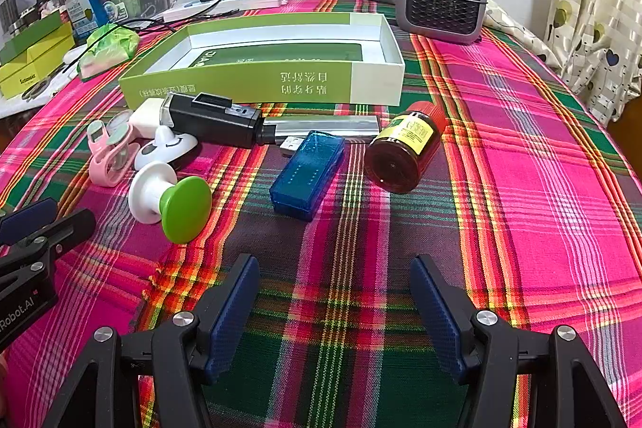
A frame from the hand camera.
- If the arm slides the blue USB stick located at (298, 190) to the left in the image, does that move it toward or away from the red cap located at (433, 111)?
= away from
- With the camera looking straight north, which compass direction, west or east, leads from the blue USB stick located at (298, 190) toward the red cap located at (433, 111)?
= east
